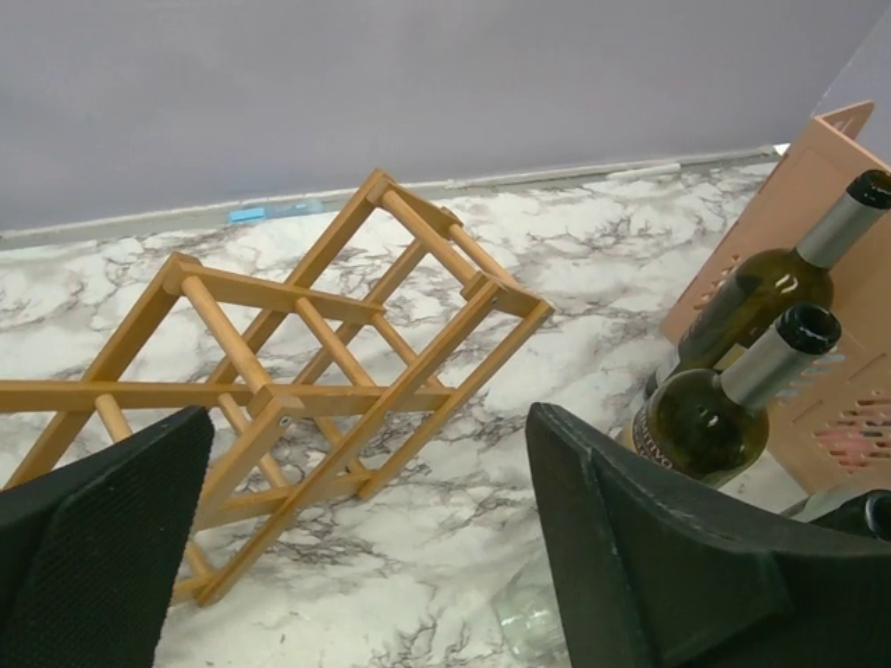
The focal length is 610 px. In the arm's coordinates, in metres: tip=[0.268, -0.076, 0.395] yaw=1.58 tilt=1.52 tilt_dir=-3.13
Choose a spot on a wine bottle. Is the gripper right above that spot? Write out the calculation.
Wine bottle: at (778, 279)
Spot straight below the gripper: below the image
Gap right in the image: about 0.318 m
Gap up in the image: about 0.237 m
Image right, in the arm's axes = (cos(yaw), sin(yaw)) = (cos(1.58), sin(1.58)) = (-0.009, 1.000)
Image up, in the arm's axes = (-sin(yaw), cos(yaw)) = (-1.000, -0.009)
Move = gap right * image right + gap up * image up = 0.318 * (-0.009, 1.000) + 0.237 * (-1.000, -0.009) = (-0.240, 0.316) m
New position = tip + move = (0.268, -0.076) + (-0.240, 0.316) = (0.028, 0.240) m
Length of the move = sqrt((-0.240)^2 + 0.316^2) = 0.397 m
Lined up (within 0.02 m)? 0.397 >= 0.02, so no
